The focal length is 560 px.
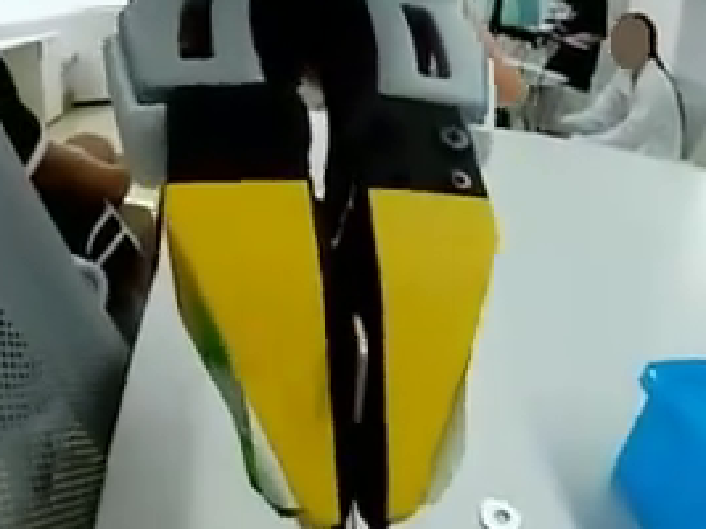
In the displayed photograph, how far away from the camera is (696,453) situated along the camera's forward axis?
15.8cm

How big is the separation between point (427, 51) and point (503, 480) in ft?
0.543

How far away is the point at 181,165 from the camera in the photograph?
0.082m

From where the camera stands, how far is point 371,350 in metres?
0.081

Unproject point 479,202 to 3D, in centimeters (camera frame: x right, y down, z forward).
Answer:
(2.1, -1.1, 9.2)

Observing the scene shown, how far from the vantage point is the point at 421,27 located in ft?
0.365

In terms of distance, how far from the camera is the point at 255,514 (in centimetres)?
17.8

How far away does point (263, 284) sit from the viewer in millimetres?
78

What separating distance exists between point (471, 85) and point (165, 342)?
0.690 feet

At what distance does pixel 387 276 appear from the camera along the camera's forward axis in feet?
0.272

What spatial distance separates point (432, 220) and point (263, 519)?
135mm

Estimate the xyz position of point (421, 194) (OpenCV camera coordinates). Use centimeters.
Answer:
(1.1, -1.2, 9.1)

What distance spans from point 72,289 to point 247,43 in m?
0.186

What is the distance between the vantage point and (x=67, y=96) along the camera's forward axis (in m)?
4.127

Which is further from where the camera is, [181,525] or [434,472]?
[181,525]

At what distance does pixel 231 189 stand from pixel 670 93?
2434 millimetres

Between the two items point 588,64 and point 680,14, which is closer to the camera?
point 588,64

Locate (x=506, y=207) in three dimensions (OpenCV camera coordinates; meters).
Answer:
(0.139, -0.054, 0.497)

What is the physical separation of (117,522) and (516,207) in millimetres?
431

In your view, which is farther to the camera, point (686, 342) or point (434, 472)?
point (686, 342)

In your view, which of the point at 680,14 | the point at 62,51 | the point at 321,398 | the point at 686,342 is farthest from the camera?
the point at 62,51

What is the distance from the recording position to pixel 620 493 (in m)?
0.200

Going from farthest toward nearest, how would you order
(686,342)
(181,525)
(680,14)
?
(680,14) > (686,342) > (181,525)
